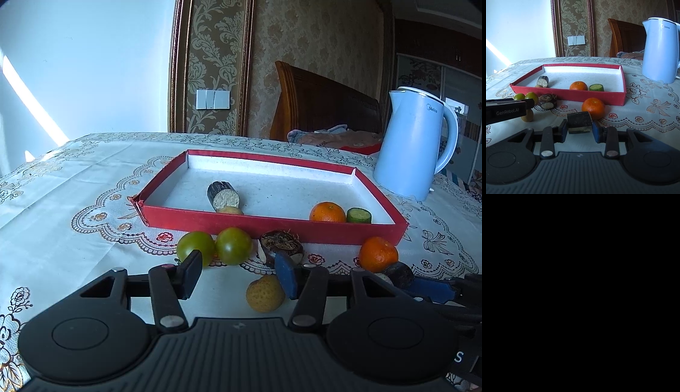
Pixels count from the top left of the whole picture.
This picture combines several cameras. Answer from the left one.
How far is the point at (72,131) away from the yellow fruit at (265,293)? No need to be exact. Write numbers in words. Ninety-four centimetres
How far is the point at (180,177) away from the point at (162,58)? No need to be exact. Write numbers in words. Seventy centimetres
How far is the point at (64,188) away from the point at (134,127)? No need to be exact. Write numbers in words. Sixty-two centimetres
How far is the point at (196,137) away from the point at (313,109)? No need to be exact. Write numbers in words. Ninety-seven centimetres
